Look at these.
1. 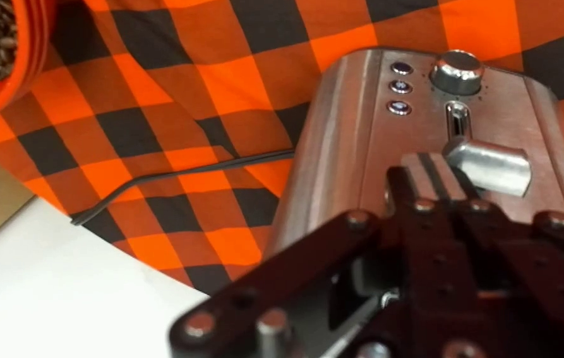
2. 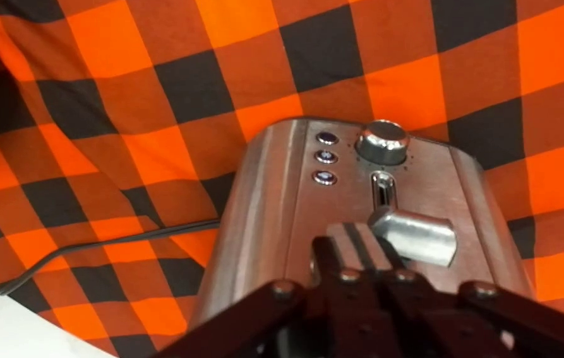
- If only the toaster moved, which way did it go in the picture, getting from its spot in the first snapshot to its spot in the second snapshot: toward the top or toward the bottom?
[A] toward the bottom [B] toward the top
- [A]
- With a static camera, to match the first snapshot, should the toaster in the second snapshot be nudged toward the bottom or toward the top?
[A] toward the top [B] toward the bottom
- [A]
